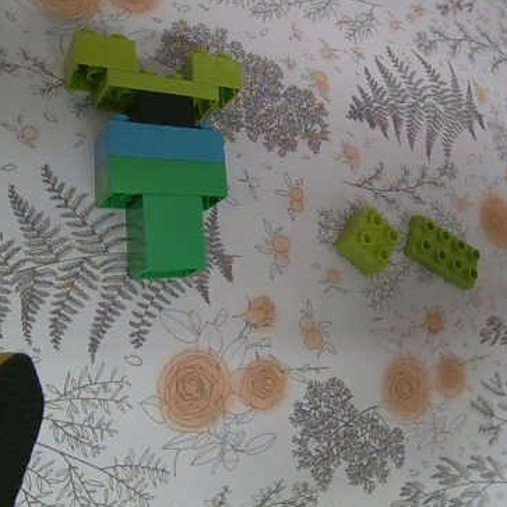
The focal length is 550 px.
(1) Going left to right through the image, is the green block at <366, 242> the first of the green block at <366, 242> and the green brick at <165, 224> you would count?
Solution: no
(2) If the green brick at <165, 224> were in the middle of the frame, which direction, left or right, would the camera turn to put the green block at <366, 242> there instead?
Solution: right
